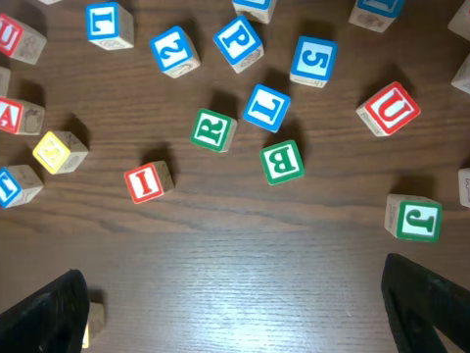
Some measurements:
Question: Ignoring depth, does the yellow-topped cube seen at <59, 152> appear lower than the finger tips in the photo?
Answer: no

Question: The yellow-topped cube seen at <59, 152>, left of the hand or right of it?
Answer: left

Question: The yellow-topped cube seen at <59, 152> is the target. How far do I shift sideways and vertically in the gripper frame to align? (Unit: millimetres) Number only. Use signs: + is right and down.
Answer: [-154, 31]

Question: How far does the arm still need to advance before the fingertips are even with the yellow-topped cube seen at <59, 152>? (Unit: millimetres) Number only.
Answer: 200

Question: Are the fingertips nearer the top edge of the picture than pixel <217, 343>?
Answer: yes

